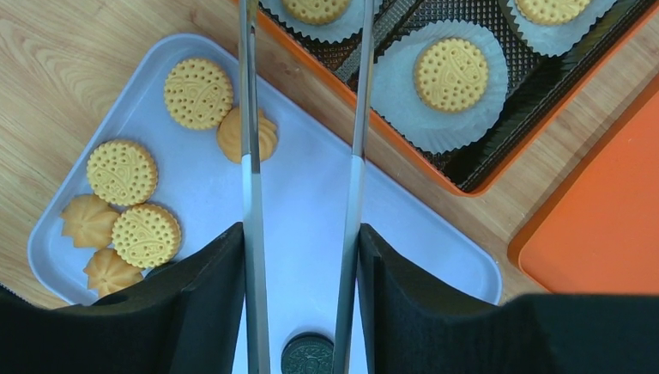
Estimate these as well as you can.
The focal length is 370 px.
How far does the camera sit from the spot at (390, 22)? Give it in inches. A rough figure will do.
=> 8in, roughly.
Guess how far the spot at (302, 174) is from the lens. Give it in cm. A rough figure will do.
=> Roughly 27cm from the viewpoint.
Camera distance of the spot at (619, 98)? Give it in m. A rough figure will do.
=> It's about 0.27m away.
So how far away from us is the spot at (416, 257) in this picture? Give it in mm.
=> About 281mm.
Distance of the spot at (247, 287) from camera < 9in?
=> Yes.
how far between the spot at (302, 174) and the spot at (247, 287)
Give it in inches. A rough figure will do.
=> It's about 6in.
